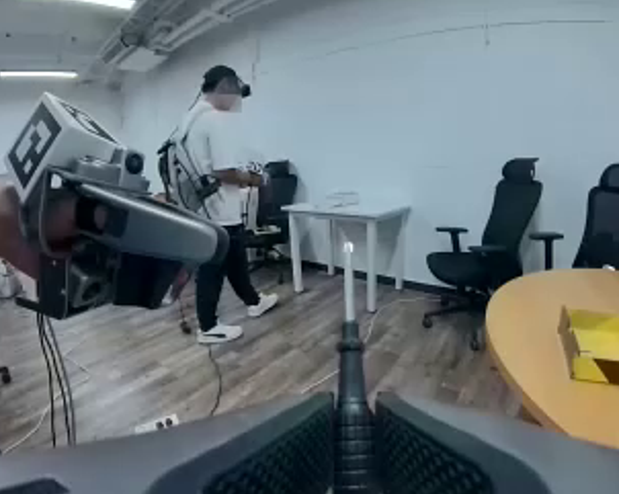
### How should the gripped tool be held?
Hold it firmly by its dark handle and keep the thin shaft pointed away from people.

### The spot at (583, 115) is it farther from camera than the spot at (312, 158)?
No

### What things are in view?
Person, chairs, two tables, yellow box, handheld device, gripped tool, cables

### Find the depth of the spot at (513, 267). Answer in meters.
It's 1.63 m away.

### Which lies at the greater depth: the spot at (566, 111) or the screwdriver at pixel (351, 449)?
The spot at (566, 111) lies farther out.

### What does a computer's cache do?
It keeps frequently used data close at hand so it can be accessed faster.

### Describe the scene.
A gripper holds a tool with a dark handle and a thin, pale shaft in a room with white walls and a wood-look floor. A person in a white shirt and black cap stands near a white table, with black office chairs around the room. Another handheld device with a black-and-white marker is on the left, and a round wooden table with a yellow box is on the right.

